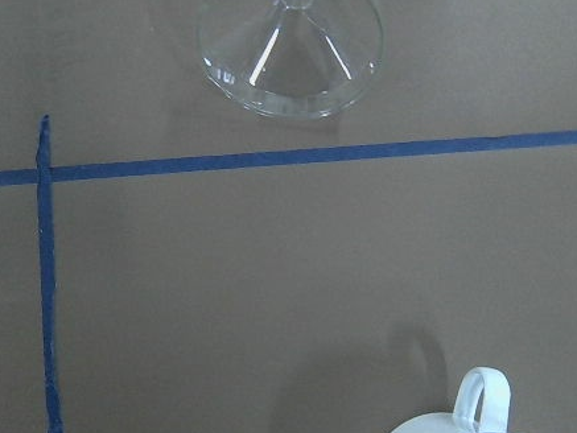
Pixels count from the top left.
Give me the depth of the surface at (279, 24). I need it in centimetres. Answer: It's roughly 42.6 centimetres from the lens.
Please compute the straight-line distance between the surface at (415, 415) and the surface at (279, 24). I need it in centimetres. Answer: approx 27.8 centimetres
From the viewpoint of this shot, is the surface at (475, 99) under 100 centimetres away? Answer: Yep
